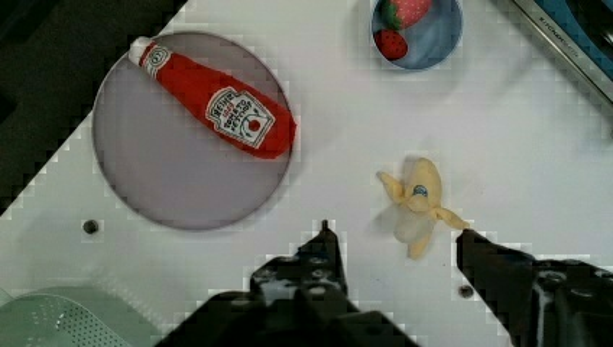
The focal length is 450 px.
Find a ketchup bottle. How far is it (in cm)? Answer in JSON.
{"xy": [249, 120], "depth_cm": 50.6}
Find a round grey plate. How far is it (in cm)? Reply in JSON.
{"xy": [190, 182], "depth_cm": 55.2}
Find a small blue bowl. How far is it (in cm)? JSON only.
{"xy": [440, 36], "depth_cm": 53.3}
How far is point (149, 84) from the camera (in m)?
0.558
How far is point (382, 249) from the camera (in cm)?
55.0
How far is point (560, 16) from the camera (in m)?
0.520
